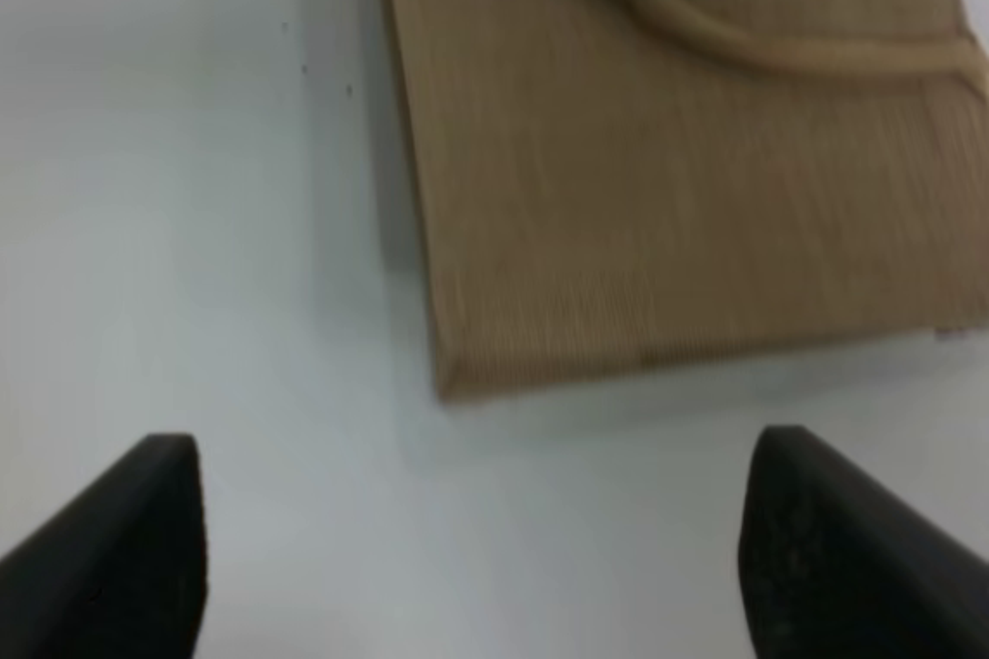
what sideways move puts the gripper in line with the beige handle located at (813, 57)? right 14.8 cm
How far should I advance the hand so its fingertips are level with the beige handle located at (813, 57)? 32.3 cm
